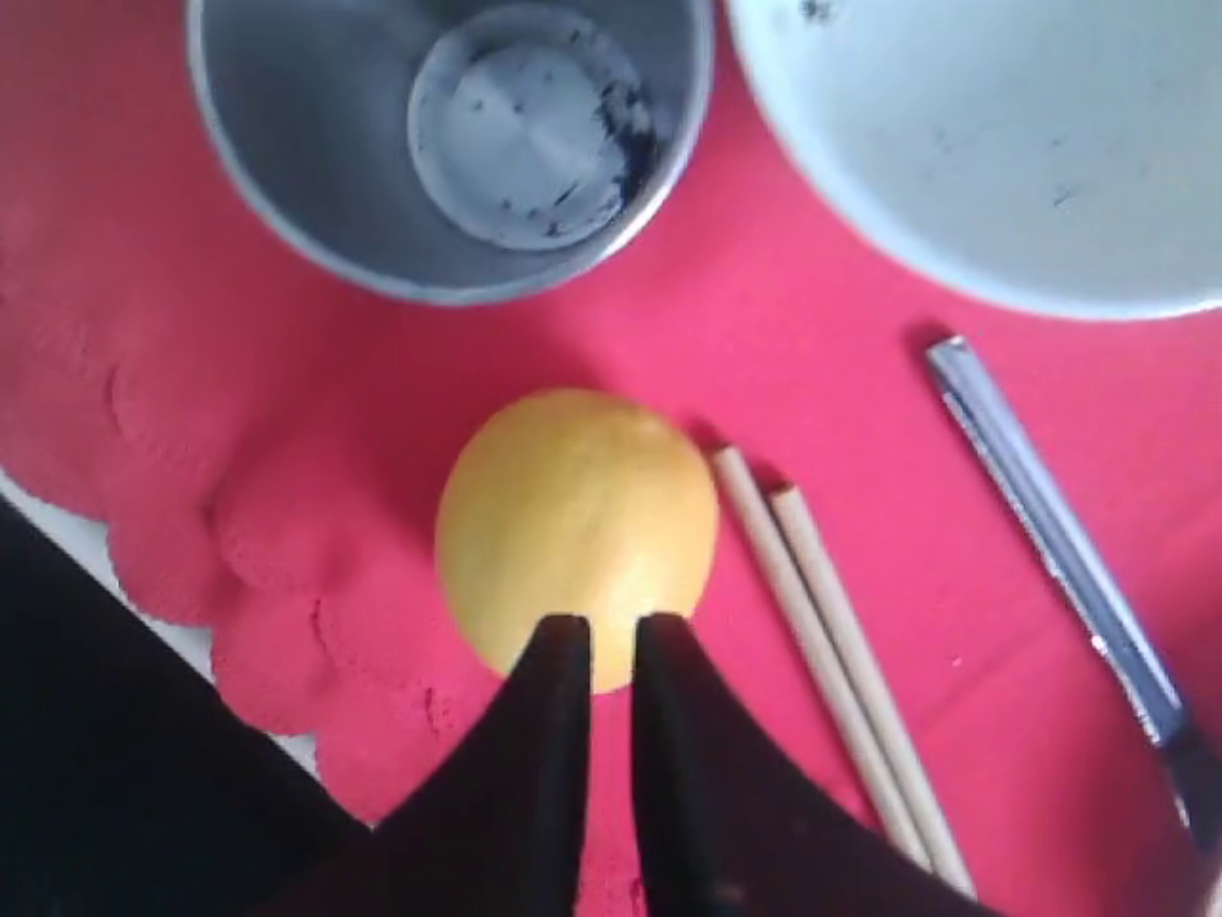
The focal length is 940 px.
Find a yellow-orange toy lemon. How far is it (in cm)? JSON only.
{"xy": [579, 505], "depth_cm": 17.3}
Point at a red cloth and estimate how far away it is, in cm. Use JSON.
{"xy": [260, 421], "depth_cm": 22.5}
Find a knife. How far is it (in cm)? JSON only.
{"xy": [974, 400], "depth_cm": 21.6}
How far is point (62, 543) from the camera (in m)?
0.23
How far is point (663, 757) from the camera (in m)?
0.09
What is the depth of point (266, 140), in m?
0.15
